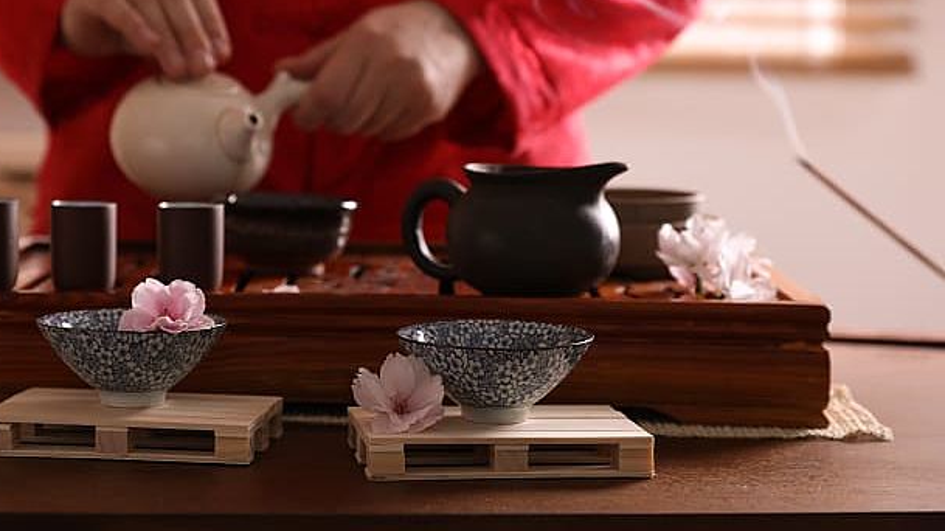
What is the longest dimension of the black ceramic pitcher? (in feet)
0.4 ft
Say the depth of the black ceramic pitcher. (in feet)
4.1 ft
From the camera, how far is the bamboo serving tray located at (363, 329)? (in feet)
4.1 ft
